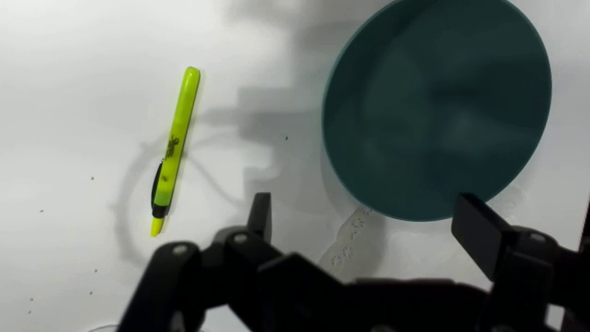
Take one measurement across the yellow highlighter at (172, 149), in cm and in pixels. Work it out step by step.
Real size ≈ 16.7 cm
Opposite edges: (152, 235), (192, 67)
Size in the image = sqrt((192 - 152)^2 + (235 - 67)^2) = 173 px
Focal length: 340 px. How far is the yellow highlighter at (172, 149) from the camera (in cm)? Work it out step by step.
Depth = focal length * real size / size in the image = 340 * 16.7 / 173 = 32.8 cm
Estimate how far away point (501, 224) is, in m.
0.128
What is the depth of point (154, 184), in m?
0.315
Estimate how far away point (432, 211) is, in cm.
29.1
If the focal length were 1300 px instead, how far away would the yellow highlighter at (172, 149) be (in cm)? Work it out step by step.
Depth = focal length * real size / size in the image = 1300 * 16.7 / 173 = 125.5 cm
